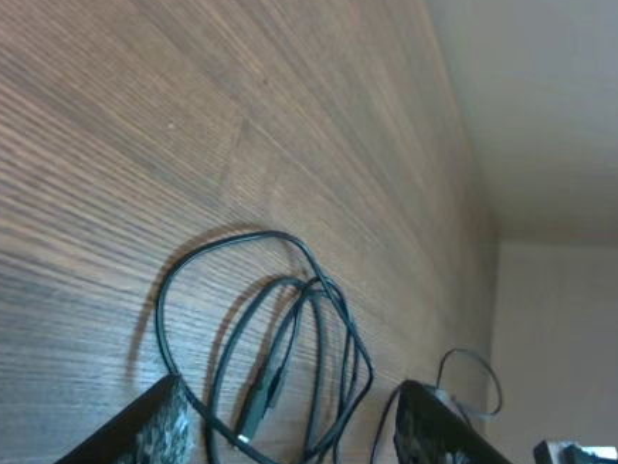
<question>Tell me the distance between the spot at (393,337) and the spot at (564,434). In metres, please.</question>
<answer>0.707</answer>
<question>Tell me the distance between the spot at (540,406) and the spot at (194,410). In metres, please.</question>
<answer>0.944</answer>
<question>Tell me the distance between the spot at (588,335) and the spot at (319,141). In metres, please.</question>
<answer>0.898</answer>
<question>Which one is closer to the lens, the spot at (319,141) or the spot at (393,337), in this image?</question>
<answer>spot at (319,141)</answer>
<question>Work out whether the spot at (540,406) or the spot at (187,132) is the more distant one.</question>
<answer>spot at (540,406)</answer>
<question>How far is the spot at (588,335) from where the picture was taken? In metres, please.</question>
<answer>0.934</answer>
